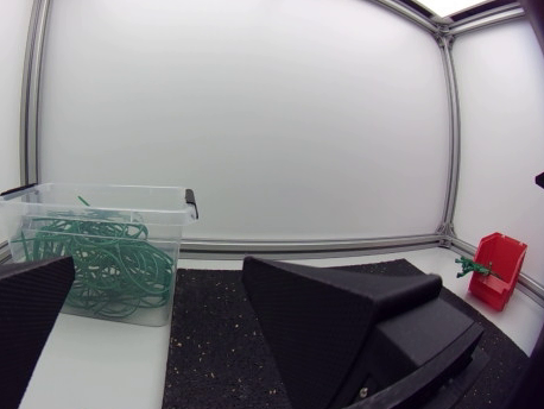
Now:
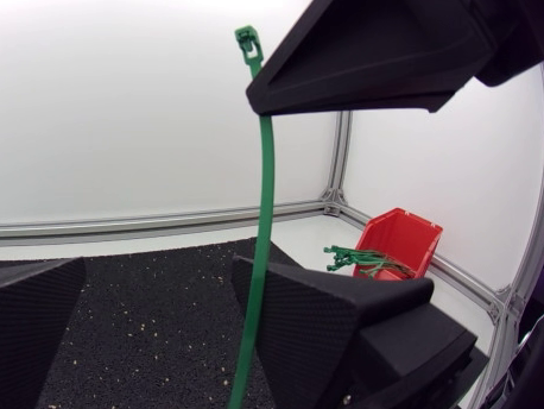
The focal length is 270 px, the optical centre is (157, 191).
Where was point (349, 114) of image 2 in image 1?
[459, 153]
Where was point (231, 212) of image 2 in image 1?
[376, 240]
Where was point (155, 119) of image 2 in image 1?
[328, 154]
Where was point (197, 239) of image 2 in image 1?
[355, 261]
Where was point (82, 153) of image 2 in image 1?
[271, 179]
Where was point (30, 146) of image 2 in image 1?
[225, 168]
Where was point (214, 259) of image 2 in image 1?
[376, 274]
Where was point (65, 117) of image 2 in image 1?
[259, 145]
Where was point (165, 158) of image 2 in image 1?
[334, 189]
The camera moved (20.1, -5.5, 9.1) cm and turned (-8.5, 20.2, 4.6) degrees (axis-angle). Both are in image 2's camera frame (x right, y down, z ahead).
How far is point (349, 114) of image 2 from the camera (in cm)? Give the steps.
Same point in image 1: (459, 153)
Lens distortion: too large to triangulate
Depth ≈ 65.7 cm
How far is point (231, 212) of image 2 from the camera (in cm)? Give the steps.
Same point in image 1: (376, 240)
Lens distortion: too large to triangulate
Depth ≈ 65.8 cm
